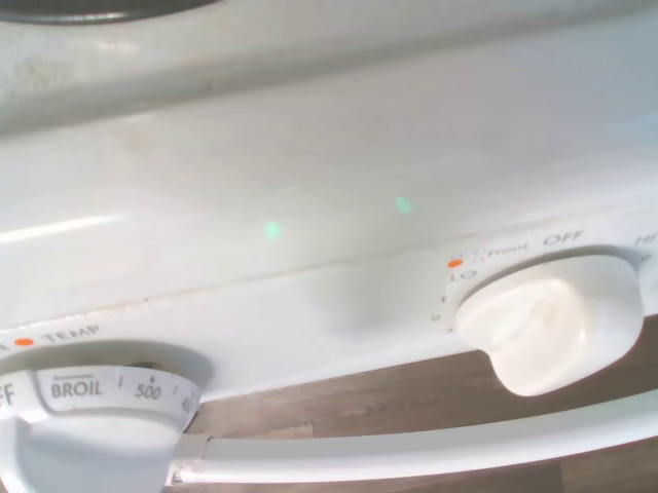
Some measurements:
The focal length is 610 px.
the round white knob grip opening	2 inches
